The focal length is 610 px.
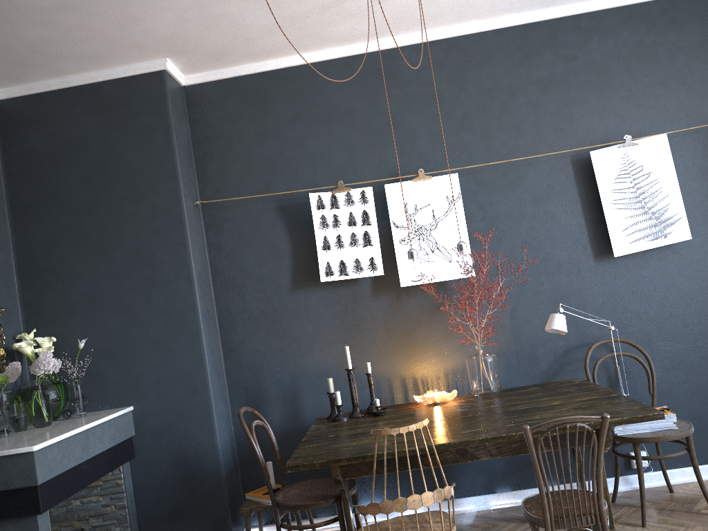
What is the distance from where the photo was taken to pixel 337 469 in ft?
9.07

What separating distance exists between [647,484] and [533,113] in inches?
93.2

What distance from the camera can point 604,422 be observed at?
230cm

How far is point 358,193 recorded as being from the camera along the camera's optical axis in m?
3.81

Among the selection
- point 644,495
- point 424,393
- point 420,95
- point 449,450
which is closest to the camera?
point 449,450

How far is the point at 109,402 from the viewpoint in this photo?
366 cm

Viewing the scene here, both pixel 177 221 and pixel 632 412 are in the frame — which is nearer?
pixel 632 412

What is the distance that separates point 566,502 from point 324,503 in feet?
3.65

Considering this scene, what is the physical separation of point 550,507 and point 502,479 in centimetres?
143

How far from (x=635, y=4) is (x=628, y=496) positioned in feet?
9.86

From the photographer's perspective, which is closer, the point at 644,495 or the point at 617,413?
the point at 617,413

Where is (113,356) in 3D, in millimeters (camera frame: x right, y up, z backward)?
(-1438, -486, -3669)

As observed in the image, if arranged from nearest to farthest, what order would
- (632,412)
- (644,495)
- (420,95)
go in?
(632,412)
(644,495)
(420,95)

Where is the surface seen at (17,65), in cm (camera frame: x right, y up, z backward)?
(-191, 119, -348)

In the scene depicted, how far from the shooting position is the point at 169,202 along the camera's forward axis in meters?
3.68

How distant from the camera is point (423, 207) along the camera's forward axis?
3.78 meters

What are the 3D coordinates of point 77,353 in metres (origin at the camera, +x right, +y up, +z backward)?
(-1.66, -0.47, -3.69)

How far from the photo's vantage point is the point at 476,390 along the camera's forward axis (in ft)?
11.5

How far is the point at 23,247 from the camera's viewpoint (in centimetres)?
373

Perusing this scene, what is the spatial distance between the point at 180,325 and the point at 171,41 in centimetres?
164

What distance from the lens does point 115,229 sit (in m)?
3.70

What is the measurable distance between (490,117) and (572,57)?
2.09 feet

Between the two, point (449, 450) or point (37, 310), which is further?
point (37, 310)
